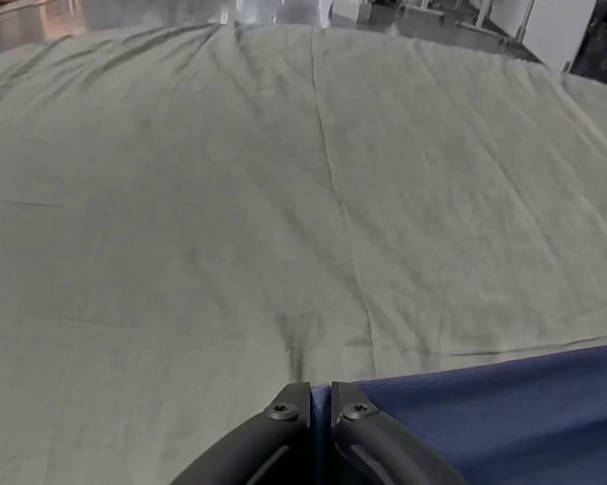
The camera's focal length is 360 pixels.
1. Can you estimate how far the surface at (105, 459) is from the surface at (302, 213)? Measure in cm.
24.3 cm
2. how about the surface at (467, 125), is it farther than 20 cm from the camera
yep
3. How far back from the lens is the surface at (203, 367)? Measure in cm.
21.9 cm
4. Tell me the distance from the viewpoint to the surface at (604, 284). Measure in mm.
282 mm
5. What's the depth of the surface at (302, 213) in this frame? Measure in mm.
318 mm
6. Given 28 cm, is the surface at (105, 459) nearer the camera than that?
yep
